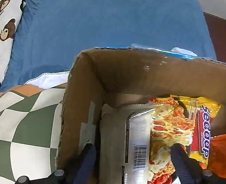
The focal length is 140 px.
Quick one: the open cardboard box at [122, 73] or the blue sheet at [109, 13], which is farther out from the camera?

The blue sheet.

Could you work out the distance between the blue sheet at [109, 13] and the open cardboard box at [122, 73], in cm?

65.7 cm.

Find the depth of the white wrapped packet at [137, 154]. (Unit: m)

0.128 m.

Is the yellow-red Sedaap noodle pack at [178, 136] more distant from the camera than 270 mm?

No.

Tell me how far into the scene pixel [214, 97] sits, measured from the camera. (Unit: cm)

14.5 cm.

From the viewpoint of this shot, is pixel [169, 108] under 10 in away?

Yes.

